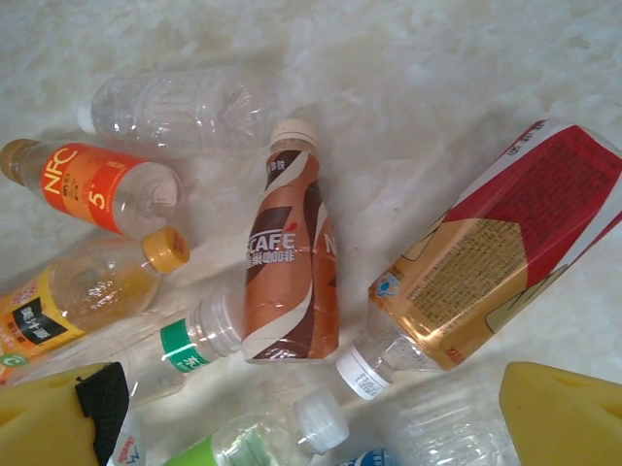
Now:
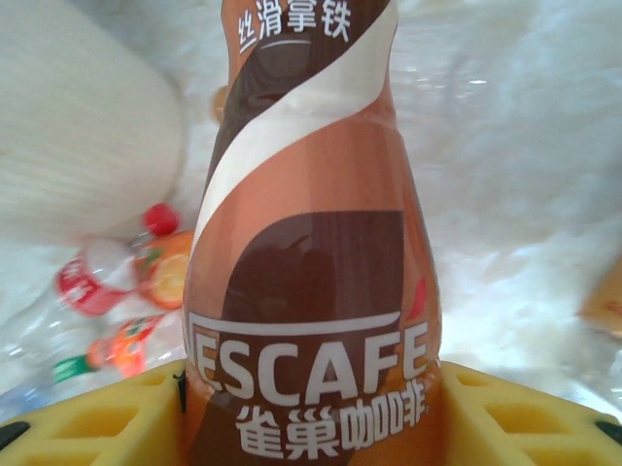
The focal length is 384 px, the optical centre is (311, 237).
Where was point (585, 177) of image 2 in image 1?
[347, 176]
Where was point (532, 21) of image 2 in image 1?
[286, 58]
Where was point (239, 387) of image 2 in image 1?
moved
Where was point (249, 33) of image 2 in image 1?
moved
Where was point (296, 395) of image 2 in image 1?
moved
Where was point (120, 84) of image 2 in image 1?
out of view
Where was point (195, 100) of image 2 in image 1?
out of view
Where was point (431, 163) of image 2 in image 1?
[230, 186]
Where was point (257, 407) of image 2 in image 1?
moved
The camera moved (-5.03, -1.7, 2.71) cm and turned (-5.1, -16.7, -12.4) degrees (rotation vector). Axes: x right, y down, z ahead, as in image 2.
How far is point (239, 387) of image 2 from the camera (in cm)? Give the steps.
Same point in image 1: it moved, so can't triangulate
Depth ≈ 5.8 cm
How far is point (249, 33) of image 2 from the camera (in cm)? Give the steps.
Same point in image 1: it moved, so can't triangulate
Depth ≈ 7.0 cm
